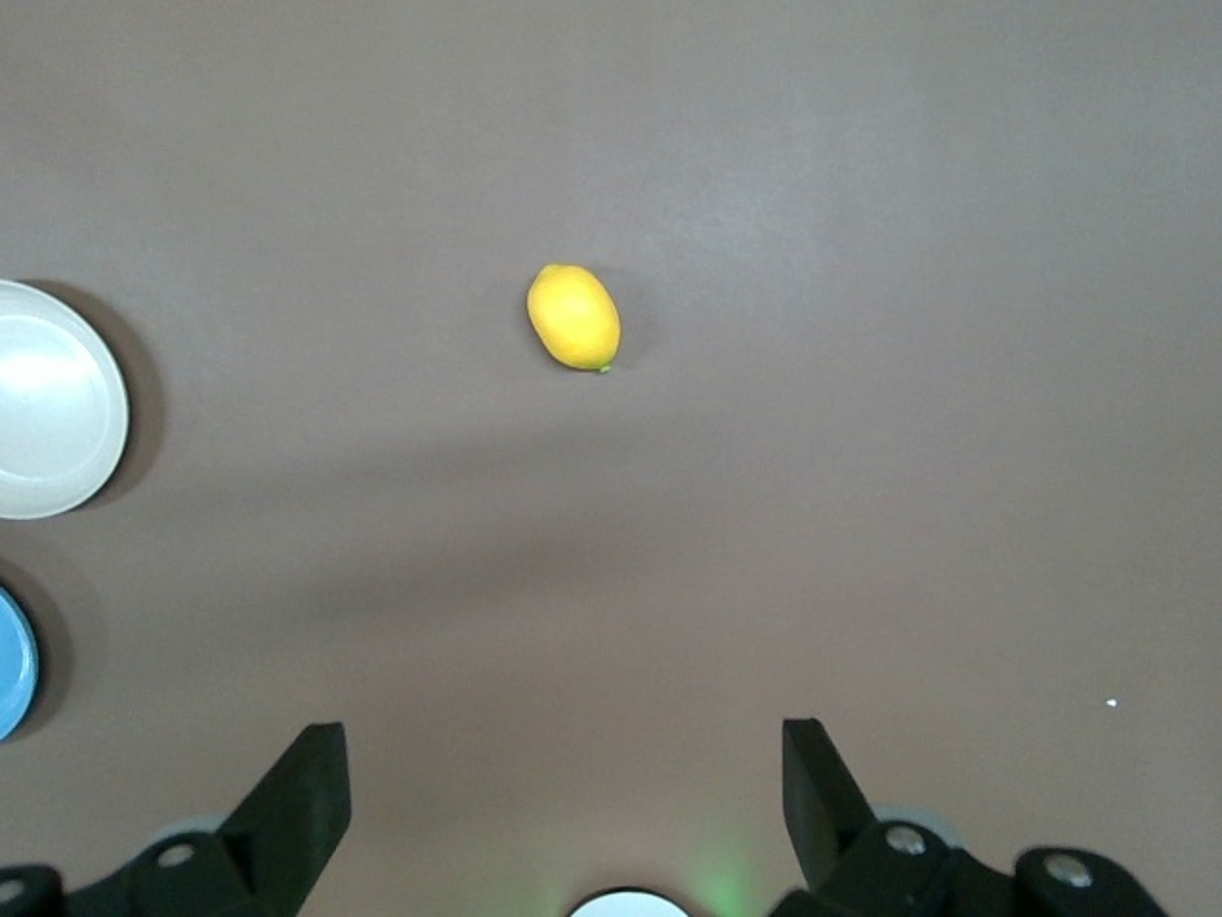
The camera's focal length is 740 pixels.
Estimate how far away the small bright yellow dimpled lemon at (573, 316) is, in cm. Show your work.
Actual size ≈ 7.7 cm
Endpoints: (573, 266), (573, 367)
Size in pixels = 367 − 266 = 101 px
Distance from the camera = focal length × actual size / size in pixels = 740 × 7.7 / 101 = 56.4 cm
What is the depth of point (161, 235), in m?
0.603
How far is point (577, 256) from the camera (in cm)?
60.2
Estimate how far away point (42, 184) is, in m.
0.596
